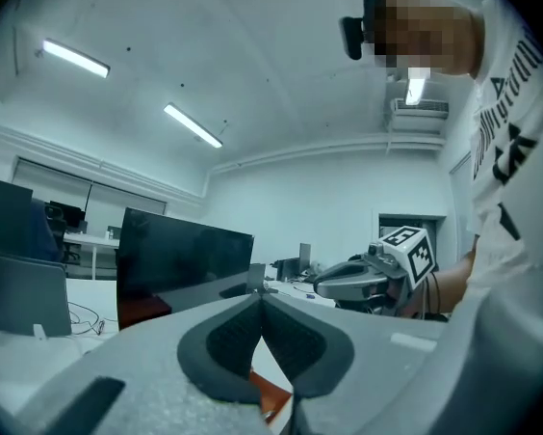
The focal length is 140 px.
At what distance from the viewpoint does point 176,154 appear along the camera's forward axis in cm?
305.0

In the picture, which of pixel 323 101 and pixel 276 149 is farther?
pixel 276 149

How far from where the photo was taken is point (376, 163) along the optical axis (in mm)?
2200

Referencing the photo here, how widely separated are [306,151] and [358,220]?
4.825ft

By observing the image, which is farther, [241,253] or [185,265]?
[241,253]

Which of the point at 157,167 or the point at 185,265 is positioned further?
the point at 157,167

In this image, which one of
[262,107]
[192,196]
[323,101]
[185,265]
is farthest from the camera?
[192,196]

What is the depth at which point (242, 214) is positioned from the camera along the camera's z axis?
325.8cm

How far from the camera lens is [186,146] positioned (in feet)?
10.533

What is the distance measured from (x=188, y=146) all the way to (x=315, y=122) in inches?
121.33

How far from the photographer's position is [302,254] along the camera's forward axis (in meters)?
1.794

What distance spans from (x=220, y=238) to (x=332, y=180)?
8.045ft

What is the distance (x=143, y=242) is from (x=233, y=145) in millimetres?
3634

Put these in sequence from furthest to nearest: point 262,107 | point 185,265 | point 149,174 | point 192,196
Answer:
point 192,196, point 149,174, point 262,107, point 185,265

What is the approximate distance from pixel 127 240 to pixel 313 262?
90.65 inches

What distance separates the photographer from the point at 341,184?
7.930 ft

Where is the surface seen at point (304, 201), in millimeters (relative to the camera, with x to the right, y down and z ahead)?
(613, -304, 2659)

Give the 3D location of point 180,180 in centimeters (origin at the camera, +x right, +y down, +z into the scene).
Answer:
(-228.2, -95.4, 324.4)

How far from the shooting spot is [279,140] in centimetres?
309.7

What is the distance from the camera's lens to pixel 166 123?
2.564 meters

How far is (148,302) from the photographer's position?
0.969 feet

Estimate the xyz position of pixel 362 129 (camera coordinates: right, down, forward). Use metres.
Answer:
(1.783, -1.715, 2.390)

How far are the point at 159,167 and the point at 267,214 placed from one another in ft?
8.921
